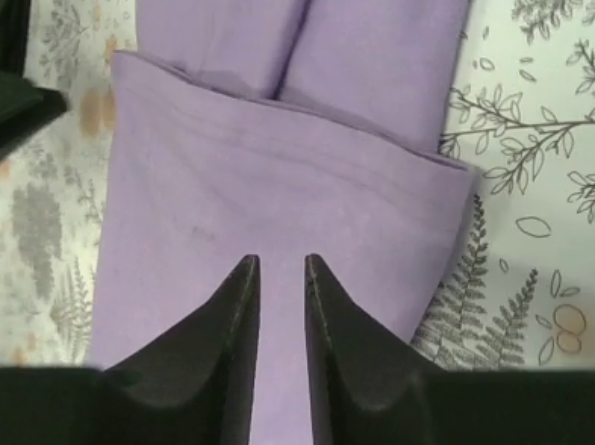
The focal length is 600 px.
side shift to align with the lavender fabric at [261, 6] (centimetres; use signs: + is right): -1
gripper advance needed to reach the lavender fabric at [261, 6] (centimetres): 15
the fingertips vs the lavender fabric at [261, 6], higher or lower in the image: lower
